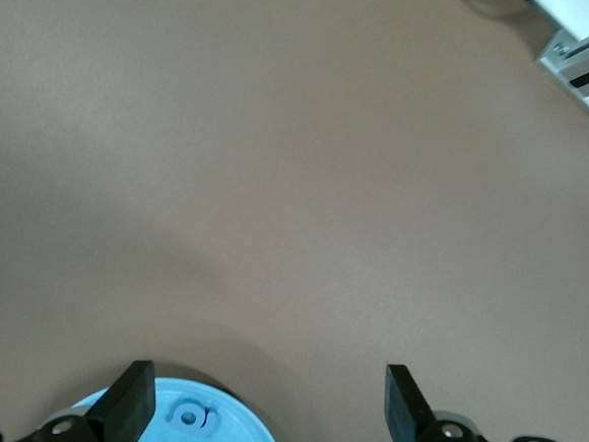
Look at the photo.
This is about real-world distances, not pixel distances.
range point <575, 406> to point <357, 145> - 32.0 cm
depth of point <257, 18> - 32.9 cm
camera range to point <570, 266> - 36.8 cm
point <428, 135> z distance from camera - 34.9 cm
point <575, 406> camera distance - 36.1 cm
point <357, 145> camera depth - 33.8 cm
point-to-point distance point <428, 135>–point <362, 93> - 6.9 cm
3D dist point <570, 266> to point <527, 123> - 14.1 cm
